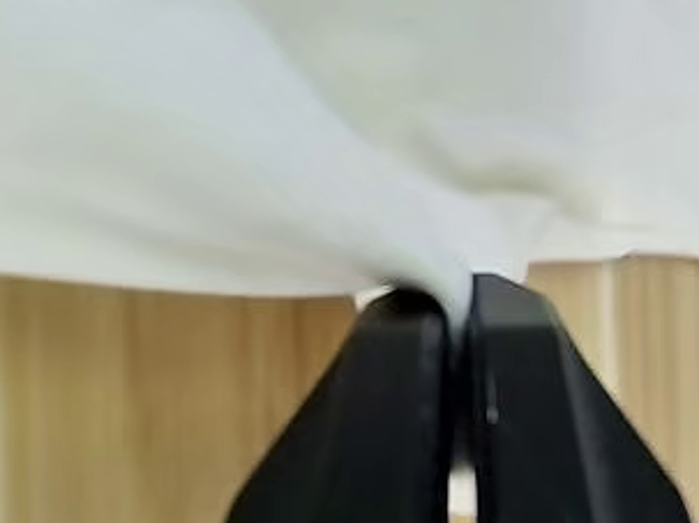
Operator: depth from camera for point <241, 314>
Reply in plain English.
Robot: Looking through the camera, point <241, 314> is about 12.5 centimetres away.
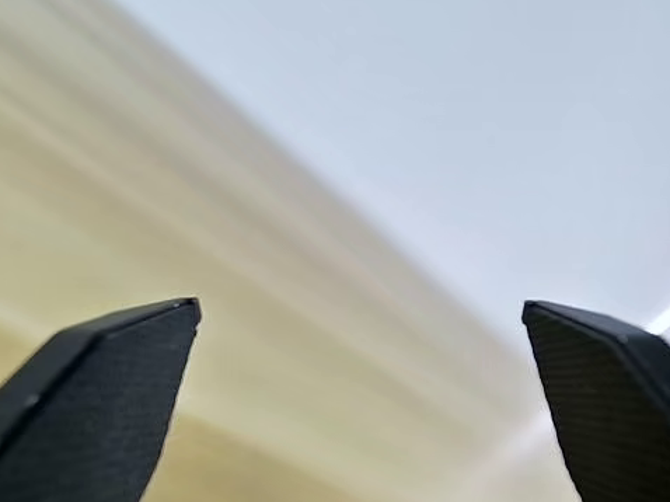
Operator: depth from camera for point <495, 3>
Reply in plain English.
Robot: Looking through the camera, point <495, 3> is about 53.6 centimetres away.
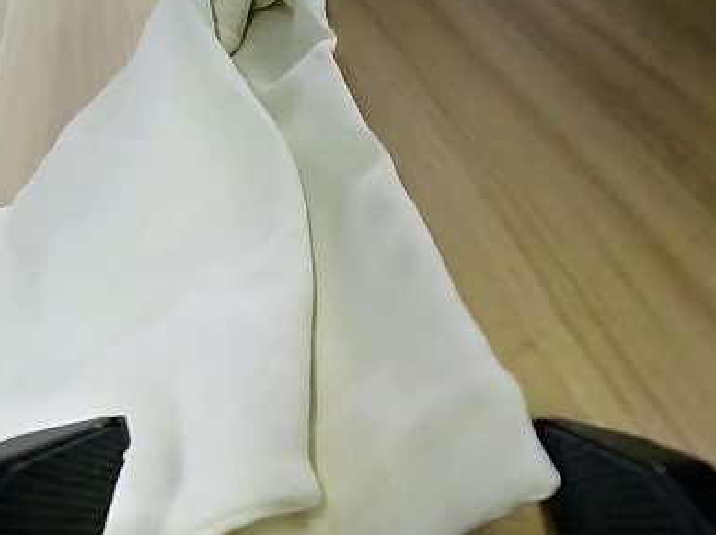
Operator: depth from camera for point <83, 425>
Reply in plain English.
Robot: Looking through the camera, point <83, 425> is about 8.5 centimetres away.
